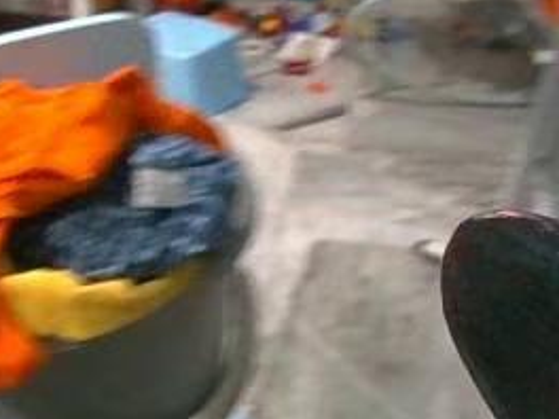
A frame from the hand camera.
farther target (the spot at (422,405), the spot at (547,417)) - The spot at (422,405)
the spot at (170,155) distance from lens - 57.0 cm
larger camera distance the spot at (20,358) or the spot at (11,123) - The spot at (11,123)
